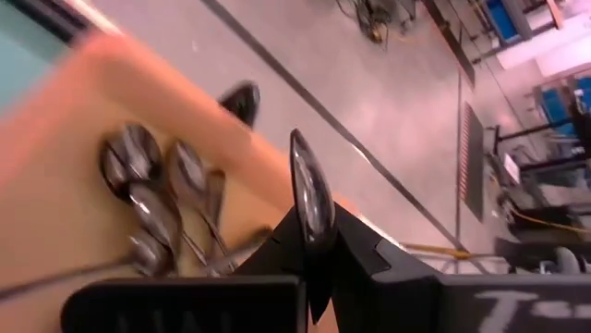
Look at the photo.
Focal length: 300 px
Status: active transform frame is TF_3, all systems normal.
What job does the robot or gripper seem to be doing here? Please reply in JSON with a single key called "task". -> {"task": "picking up or moving spoons at an orange container"}
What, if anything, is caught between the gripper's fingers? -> A shiny metal spoon
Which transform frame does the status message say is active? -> The active transform frame is TF_3.
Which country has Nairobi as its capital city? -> Kenya
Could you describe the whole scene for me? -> A black gripper reaches over an orange container with several shiny metal spoons in it. Beyond the container is a pale grey floor with dark lines across it. Blurry equipment, cables and some blue items can be seen in the background at the upper right.
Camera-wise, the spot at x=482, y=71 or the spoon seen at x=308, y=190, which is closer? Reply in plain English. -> The spoon seen at x=308, y=190 sits closer.
